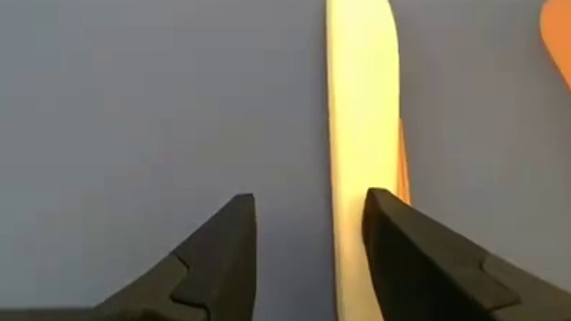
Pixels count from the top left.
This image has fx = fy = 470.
depth of the pale gold handle located at [364, 161]
A. 27 millimeters
B. 56 millimeters
C. 114 millimeters
D. 231 millimeters
-> C
Tell me the distance from the viewpoint to pixel [551, 199].
A. 124 millimeters
B. 52 millimeters
C. 81 millimeters
D. 192 millimeters
-> A
How far is pixel [502, 232] from me, looking through this camera?
A. 282 millimeters
B. 183 millimeters
C. 436 millimeters
D. 119 millimeters
-> D
Relative to the camera, is pixel [459, 41] farther off than pixel [404, 186]?
A. No
B. Yes
-> B
Depth estimate for pixel [330, 22], please.
A. 218 millimeters
B. 127 millimeters
-> B
